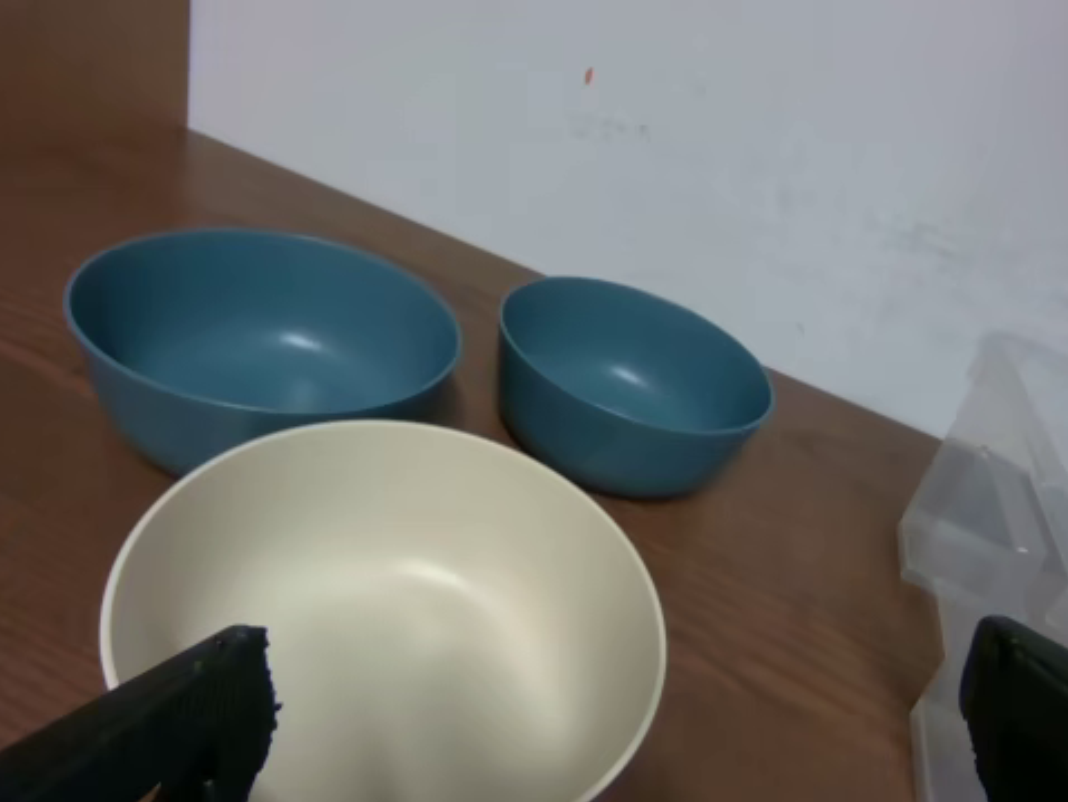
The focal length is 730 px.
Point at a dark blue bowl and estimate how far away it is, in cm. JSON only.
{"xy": [258, 333], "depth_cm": 40.3}
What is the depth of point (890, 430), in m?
0.587
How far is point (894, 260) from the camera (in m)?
0.547
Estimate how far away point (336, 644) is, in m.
0.267
